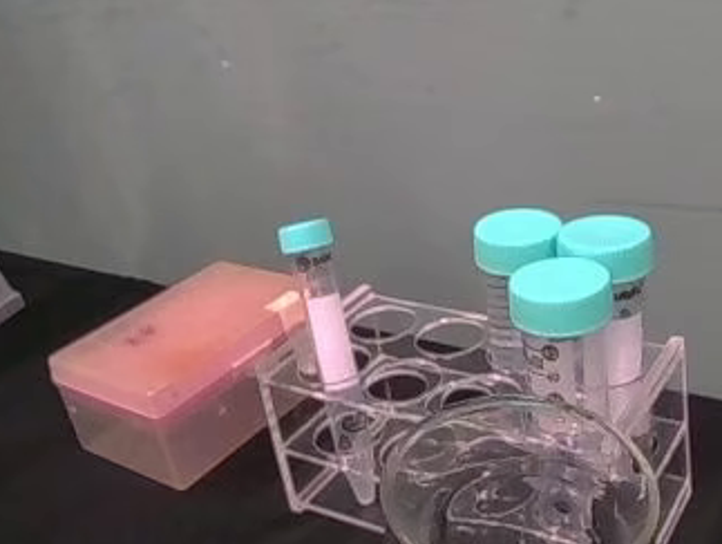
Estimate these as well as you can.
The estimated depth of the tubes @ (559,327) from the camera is 27.6 cm.
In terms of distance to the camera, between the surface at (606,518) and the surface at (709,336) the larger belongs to the surface at (709,336).
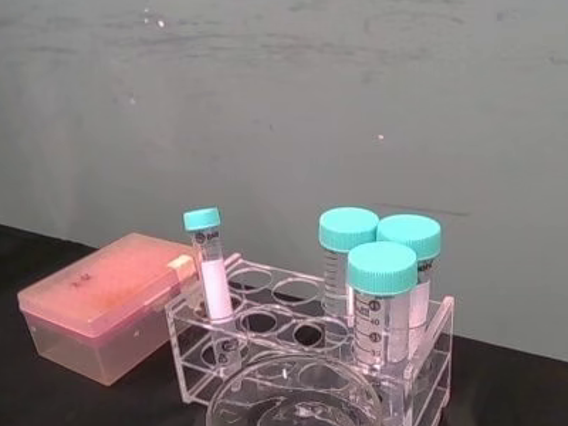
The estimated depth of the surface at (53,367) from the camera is 41.0 cm.
